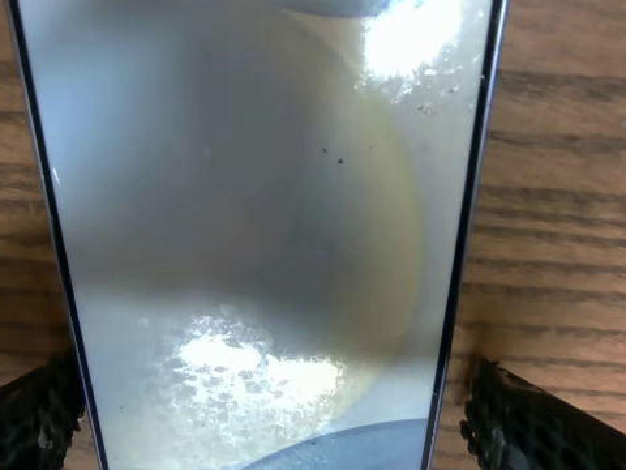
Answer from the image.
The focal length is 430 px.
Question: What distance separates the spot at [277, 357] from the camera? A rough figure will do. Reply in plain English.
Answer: Measured from the camera, the spot at [277, 357] is 0.09 metres away.

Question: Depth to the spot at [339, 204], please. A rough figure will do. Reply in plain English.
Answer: Relative to the camera, the spot at [339, 204] sits at a depth of 0.08 metres.

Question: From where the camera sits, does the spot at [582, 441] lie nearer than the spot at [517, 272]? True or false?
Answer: true

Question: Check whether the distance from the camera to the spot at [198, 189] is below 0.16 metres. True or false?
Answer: true

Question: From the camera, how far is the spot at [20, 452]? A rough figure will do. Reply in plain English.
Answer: The depth of the spot at [20, 452] is 0.07 metres.

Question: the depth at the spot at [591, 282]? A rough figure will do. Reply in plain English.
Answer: Looking through the camera, the spot at [591, 282] is about 0.10 metres away.

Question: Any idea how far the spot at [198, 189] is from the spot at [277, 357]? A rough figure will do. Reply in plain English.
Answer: Measured point to point, the spot at [198, 189] and the spot at [277, 357] are 0.04 metres apart.

